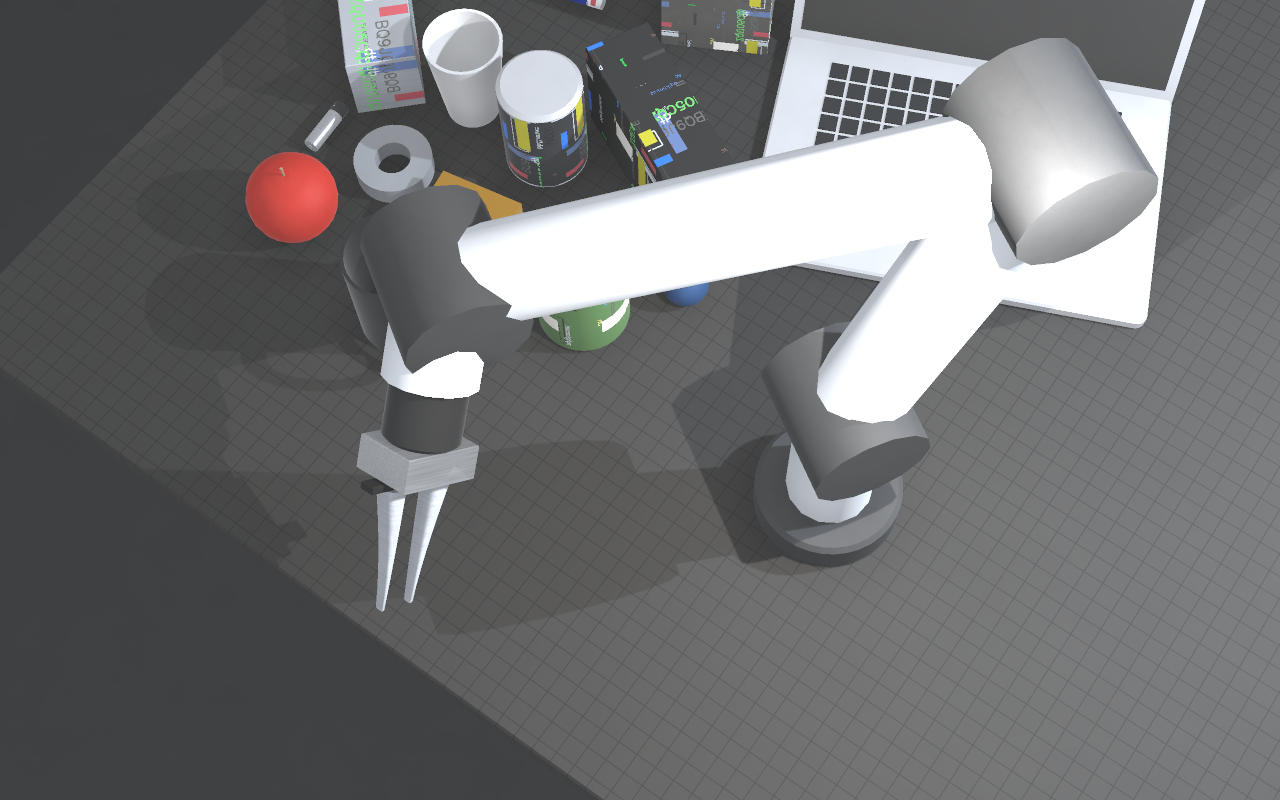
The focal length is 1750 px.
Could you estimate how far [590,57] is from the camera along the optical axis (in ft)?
4.884

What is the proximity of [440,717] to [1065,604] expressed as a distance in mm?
1083

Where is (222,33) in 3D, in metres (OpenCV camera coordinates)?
(-0.649, -0.570, 2.715)

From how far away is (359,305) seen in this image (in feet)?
4.683

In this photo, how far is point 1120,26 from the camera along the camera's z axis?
1.530 metres

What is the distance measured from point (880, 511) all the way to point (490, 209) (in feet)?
1.391

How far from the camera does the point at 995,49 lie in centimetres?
157.0

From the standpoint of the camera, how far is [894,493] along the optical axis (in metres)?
1.389

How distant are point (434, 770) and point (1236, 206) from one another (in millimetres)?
1229

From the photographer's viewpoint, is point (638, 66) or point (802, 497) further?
point (638, 66)

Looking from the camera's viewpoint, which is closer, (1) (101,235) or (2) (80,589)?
(1) (101,235)

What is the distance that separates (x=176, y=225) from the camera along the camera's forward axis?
1.545m

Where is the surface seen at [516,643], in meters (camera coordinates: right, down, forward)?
(-0.098, 0.192, 1.379)

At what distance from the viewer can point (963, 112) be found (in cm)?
101.8

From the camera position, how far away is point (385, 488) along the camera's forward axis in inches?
47.33

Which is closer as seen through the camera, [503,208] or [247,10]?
[503,208]

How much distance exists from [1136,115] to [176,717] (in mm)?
1422
